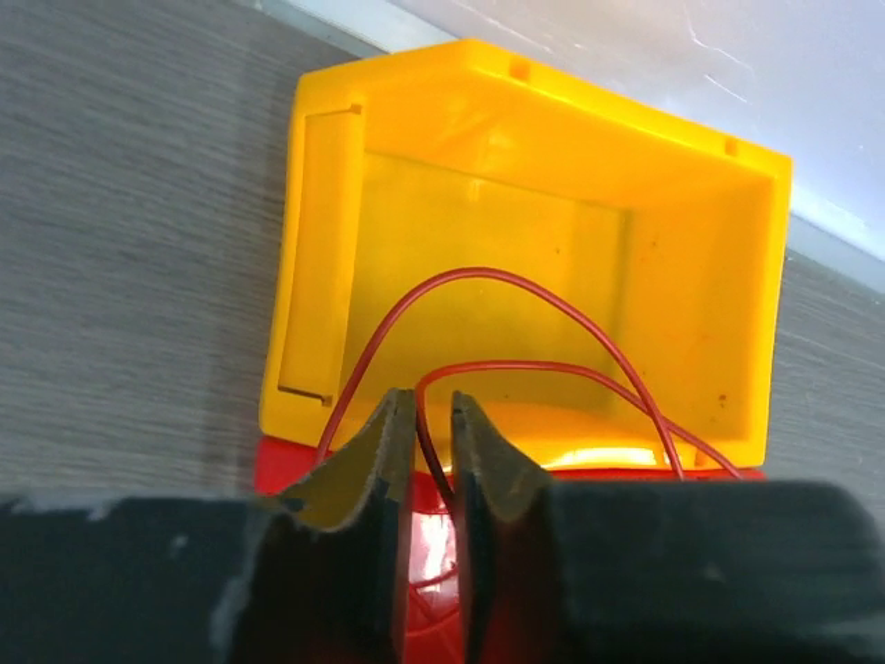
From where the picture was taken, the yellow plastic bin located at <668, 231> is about 243 mm away.
